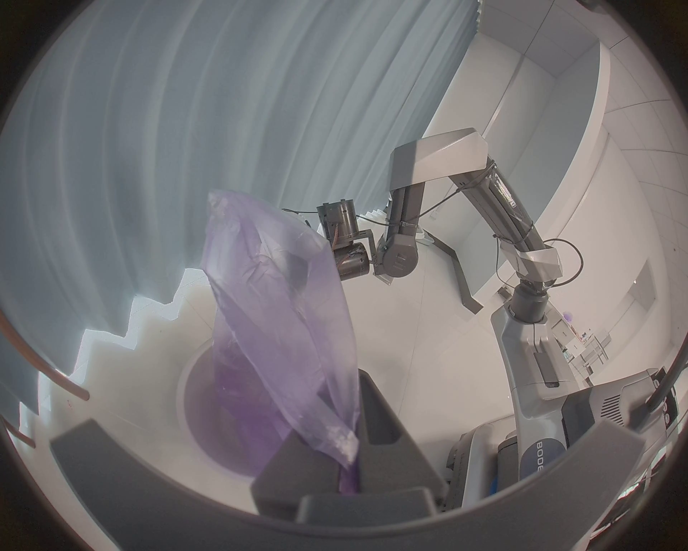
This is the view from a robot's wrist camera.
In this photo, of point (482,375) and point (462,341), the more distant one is point (462,341).
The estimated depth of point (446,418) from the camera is 0.51 meters.
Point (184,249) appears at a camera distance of 0.44 meters.
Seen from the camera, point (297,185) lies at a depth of 0.70 meters.
